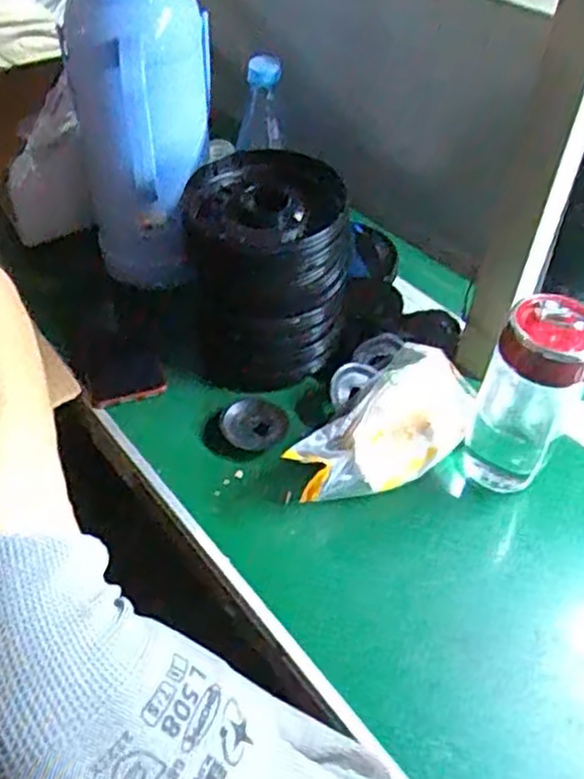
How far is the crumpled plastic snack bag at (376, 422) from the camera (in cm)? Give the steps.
Opposite edges: (300, 502), (449, 362)
Real size ~ 17.8 cm
Size in pixels = sqrt((449 - 300)**2 + (502 - 362)**2) = 204 px
Focal length ~ 720 px
Depth = focal length * real size / size in pixels = 720 * 17.8 / 204 = 62.8 cm
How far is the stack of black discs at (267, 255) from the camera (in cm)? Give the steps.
Opposite edges: (267, 148), (267, 392)
Real size ~ 23.0 cm
Size in pixels = 392 - 148 = 244 px
Depth = focal length * real size / size in pixels = 720 * 23.0 / 244 = 67.9 cm
